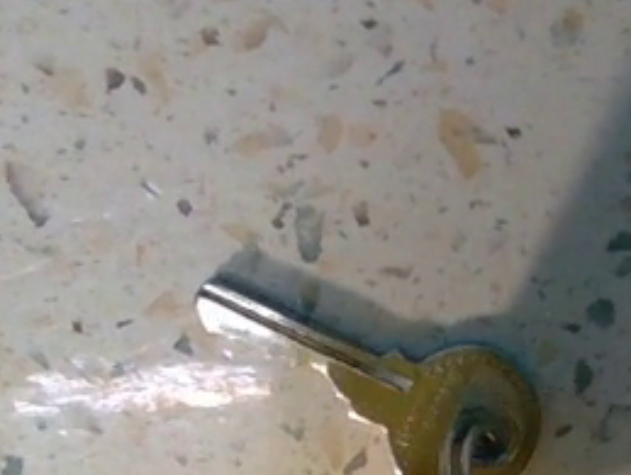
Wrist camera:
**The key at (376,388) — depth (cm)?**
About 9.1 cm

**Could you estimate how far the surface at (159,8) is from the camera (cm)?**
About 8.5 cm

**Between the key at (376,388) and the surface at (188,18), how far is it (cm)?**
About 3.8 cm

